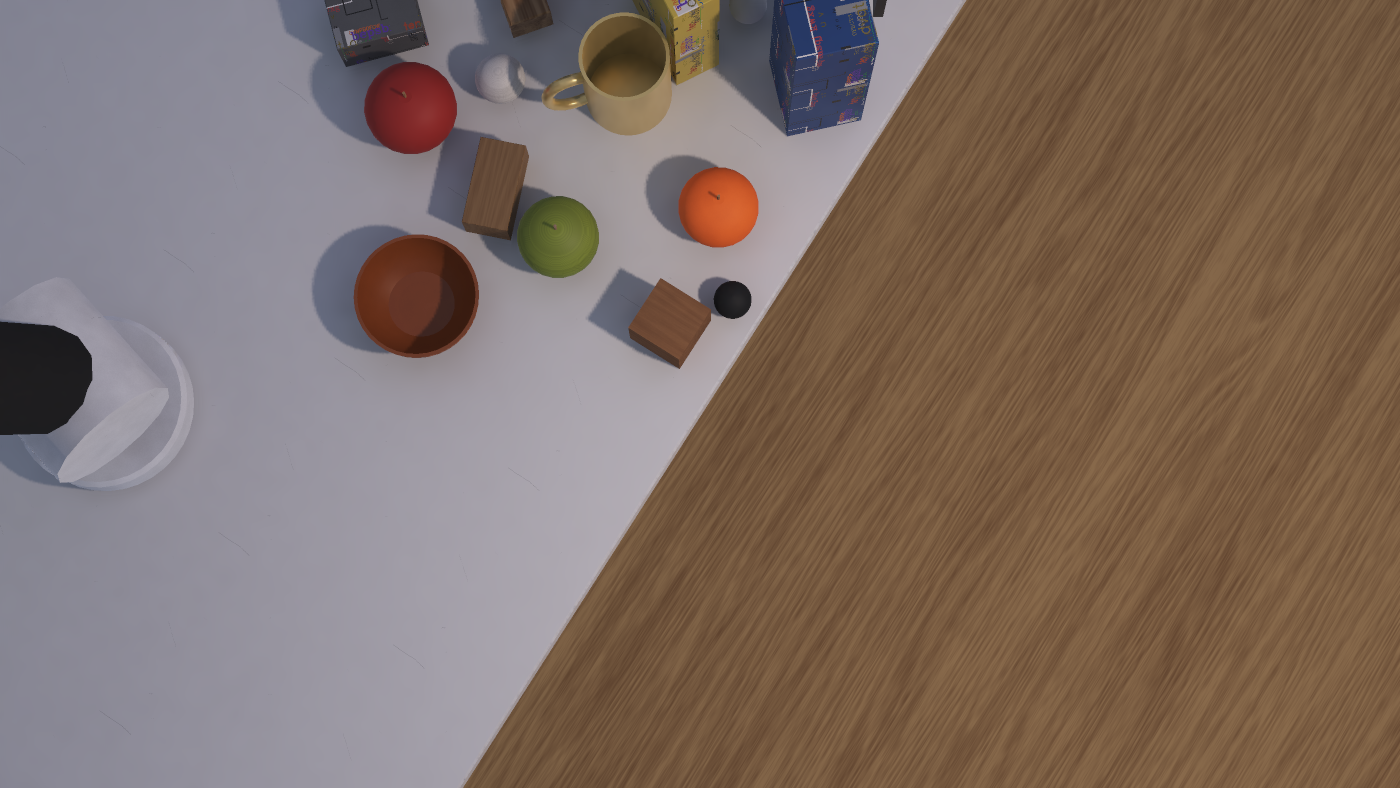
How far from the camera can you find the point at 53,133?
6.688ft

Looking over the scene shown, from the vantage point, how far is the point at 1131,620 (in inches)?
104.62

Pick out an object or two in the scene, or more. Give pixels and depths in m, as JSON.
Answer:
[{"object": "block", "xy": [670, 323], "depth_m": 1.960}, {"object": "box", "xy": [822, 61], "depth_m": 1.833}]

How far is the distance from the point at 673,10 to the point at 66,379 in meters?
0.54

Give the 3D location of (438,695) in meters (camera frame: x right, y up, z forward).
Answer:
(-0.216, -0.249, 1.964)

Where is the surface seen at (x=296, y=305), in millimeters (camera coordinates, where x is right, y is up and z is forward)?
(-342, 75, 2015)

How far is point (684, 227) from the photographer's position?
1.99 meters

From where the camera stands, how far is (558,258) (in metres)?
1.96

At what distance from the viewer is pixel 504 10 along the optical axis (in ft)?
6.63

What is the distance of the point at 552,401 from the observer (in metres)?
2.00

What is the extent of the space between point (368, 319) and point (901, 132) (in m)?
0.94

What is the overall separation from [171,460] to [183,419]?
4.3cm

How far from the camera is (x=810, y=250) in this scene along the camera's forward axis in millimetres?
2724

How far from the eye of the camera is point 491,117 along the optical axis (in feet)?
6.69

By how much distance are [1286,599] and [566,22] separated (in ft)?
3.70

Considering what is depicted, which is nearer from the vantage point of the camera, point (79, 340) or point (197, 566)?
point (79, 340)

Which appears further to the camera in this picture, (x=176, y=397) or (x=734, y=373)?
(x=734, y=373)
